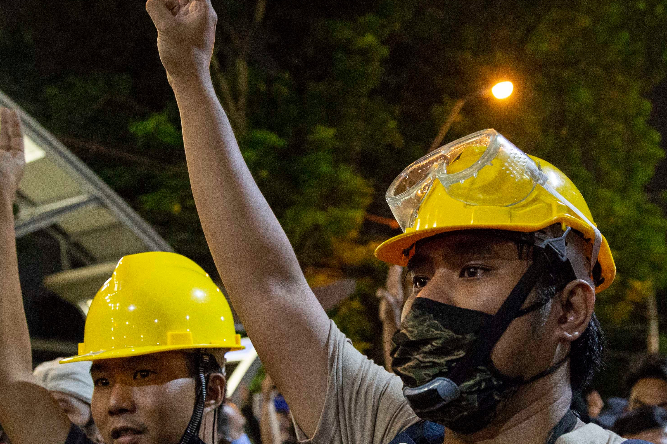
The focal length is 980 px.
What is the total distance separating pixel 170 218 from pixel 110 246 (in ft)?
18.1

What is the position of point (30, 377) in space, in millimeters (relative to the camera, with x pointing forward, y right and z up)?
(3010, -923, -479)

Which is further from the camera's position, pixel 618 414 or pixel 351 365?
pixel 618 414

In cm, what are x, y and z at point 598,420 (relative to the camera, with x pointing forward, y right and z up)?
(496, 138, -104)

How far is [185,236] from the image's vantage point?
19.5 m

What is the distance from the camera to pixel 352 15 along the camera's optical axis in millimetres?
21089

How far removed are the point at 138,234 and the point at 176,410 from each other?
11354mm

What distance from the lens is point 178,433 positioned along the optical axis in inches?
105

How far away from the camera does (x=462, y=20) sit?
71.5 feet

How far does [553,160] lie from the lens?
69.7 feet

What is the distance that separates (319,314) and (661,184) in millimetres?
55396

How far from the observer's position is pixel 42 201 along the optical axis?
44.5ft

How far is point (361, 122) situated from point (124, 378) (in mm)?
17135

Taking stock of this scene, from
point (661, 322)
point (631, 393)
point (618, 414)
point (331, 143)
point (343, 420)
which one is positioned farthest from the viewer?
point (661, 322)

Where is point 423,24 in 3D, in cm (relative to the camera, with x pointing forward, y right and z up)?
(2093, 191, 416)

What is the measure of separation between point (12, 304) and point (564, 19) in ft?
68.2

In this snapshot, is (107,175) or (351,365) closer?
(351,365)

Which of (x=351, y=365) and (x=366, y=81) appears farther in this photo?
(x=366, y=81)

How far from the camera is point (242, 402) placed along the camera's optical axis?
1180 centimetres

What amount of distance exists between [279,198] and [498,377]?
55.8 ft

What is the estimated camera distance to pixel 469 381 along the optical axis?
182 cm

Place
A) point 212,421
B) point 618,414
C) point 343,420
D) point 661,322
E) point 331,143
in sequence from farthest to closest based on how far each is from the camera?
point 661,322 → point 331,143 → point 618,414 → point 212,421 → point 343,420

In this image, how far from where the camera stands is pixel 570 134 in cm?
2277
